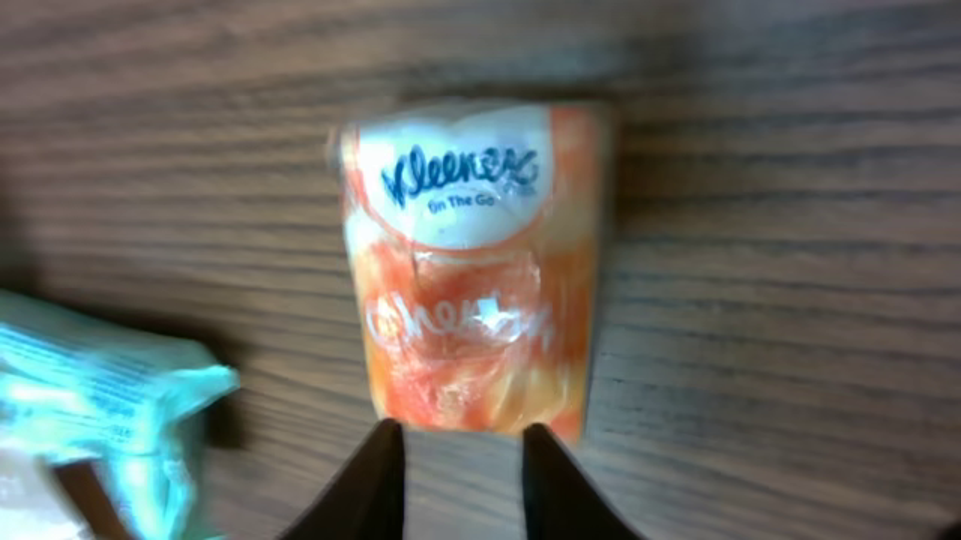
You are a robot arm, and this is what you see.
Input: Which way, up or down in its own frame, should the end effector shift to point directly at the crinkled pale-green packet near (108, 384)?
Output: down
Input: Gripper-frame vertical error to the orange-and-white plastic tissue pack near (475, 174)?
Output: 5.0 cm up
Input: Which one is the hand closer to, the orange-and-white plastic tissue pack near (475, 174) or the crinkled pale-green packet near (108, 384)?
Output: the orange-and-white plastic tissue pack
